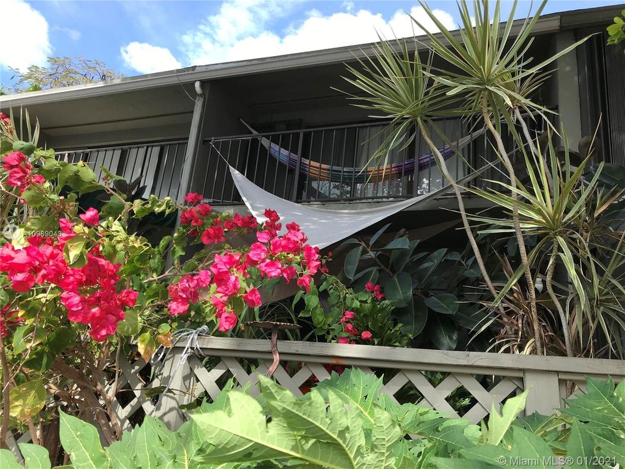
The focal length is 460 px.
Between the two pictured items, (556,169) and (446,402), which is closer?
(446,402)

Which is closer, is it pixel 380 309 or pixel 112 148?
pixel 380 309

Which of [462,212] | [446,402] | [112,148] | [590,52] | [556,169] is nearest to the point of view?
[446,402]

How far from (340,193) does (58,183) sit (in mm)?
3222

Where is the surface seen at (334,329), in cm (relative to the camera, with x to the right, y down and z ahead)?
(13, 56, 272)

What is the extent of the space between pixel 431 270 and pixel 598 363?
183 centimetres

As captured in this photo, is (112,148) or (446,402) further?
(112,148)

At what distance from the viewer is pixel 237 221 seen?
3080 mm

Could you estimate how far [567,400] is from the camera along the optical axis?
2.17 ft

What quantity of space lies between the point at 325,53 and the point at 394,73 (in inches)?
74.1

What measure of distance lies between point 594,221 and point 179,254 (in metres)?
2.17

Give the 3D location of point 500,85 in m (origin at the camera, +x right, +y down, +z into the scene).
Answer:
(1.01, -0.80, 2.45)

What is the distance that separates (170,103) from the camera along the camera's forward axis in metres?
6.03

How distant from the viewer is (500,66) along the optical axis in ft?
7.75

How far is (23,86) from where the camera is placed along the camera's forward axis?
12109mm

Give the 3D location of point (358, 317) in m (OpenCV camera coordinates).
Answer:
(0.28, 0.51, 2.82)

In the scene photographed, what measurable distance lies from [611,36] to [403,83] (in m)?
1.09

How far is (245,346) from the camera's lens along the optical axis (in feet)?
5.73

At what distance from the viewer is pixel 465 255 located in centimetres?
353

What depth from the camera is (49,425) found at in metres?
2.13

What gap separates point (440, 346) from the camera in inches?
115

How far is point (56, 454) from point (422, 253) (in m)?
2.52

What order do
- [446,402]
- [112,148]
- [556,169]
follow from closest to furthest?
[446,402], [556,169], [112,148]
